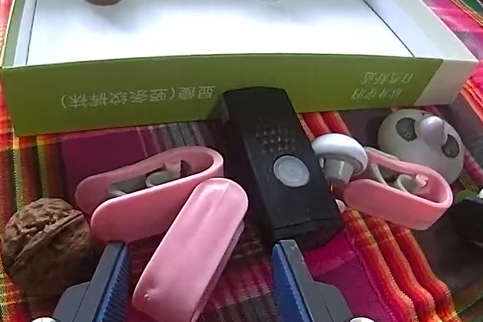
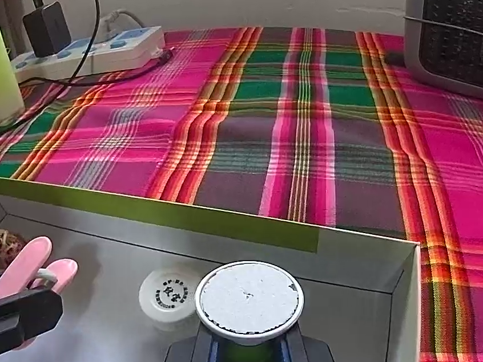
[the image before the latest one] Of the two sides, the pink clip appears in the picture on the left.
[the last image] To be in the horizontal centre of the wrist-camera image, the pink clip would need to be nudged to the right.
